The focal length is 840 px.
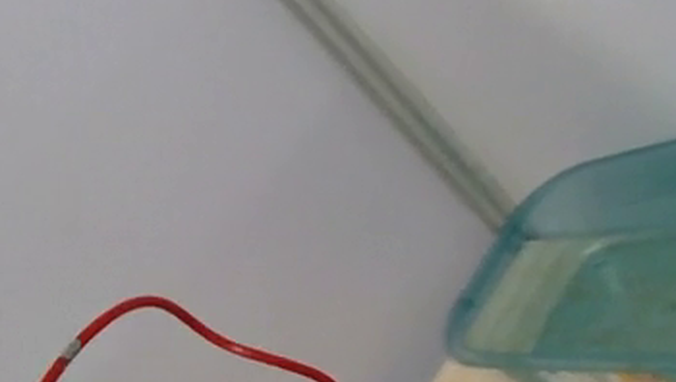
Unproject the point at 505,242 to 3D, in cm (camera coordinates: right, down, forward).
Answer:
(17.2, 5.3, 85.4)

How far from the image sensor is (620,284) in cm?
78.0

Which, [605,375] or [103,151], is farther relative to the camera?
[103,151]

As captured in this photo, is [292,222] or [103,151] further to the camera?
[292,222]

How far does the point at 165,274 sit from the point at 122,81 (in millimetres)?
190

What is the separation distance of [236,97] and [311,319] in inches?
9.63

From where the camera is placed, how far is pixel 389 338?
931 millimetres

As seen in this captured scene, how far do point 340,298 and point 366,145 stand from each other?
0.173 m

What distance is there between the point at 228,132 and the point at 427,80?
0.732 ft

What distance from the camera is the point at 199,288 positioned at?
0.843 metres

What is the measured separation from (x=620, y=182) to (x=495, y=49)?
0.178 metres

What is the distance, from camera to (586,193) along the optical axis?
84.3 cm

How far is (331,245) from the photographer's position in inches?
36.02

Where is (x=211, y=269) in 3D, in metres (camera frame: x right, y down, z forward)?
(-0.127, 0.081, 0.851)

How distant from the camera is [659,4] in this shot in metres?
0.657

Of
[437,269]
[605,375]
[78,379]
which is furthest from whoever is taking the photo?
[437,269]

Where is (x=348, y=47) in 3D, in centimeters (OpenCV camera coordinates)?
(1.3, -15.2, 93.0)

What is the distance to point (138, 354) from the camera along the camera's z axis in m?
0.806

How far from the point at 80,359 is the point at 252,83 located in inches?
12.95

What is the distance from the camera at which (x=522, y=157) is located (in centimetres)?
92.3

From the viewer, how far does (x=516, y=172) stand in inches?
37.46

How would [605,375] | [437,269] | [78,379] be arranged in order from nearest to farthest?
[605,375]
[78,379]
[437,269]

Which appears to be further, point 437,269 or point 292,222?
point 437,269
